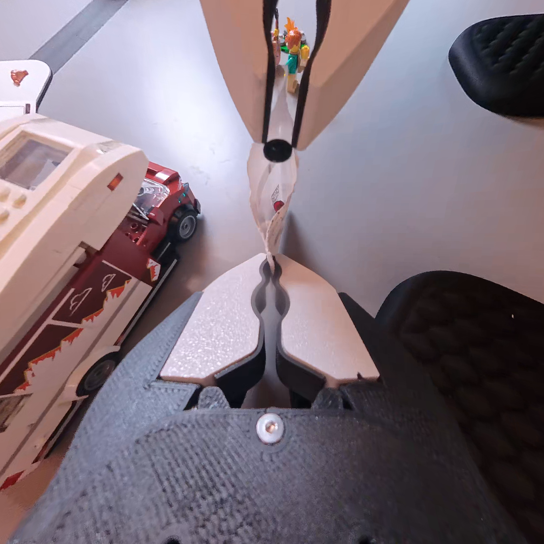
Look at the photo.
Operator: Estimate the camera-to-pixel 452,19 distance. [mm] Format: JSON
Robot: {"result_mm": 269}
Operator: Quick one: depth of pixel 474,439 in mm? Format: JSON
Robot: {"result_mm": 111}
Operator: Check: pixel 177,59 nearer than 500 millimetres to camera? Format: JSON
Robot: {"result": true}
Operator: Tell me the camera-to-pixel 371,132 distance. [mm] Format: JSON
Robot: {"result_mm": 210}
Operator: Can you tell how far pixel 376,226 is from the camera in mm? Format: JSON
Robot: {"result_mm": 176}
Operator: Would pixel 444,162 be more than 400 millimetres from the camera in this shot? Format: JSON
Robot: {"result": false}
